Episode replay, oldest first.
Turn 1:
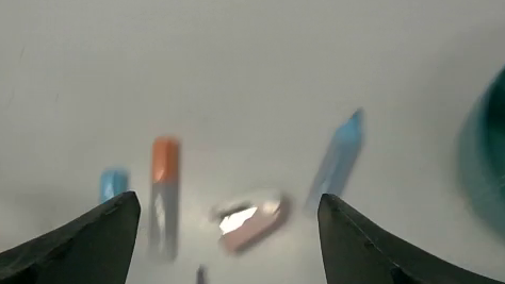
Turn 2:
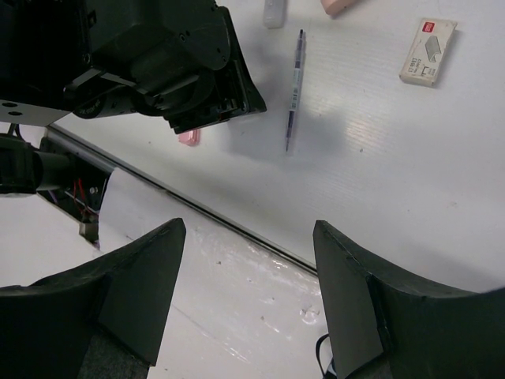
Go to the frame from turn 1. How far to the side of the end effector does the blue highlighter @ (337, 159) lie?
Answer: Right by 8.7 centimetres
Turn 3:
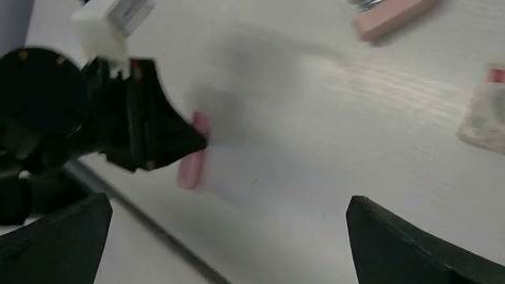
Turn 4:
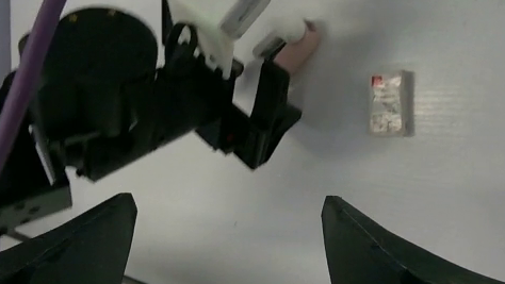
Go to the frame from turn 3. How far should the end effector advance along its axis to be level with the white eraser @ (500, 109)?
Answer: Roughly 11.3 centimetres
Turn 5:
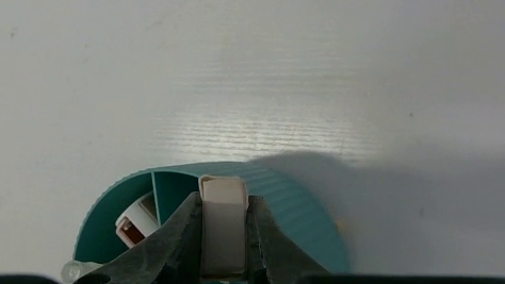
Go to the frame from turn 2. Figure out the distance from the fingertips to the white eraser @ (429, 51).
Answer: Roughly 25.3 centimetres
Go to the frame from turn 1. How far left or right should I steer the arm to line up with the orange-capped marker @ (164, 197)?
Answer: Left by 6.9 centimetres
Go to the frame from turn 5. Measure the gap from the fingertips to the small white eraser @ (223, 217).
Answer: Roughly 2.2 centimetres
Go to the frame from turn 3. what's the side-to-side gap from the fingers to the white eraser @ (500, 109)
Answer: Right by 17.2 centimetres
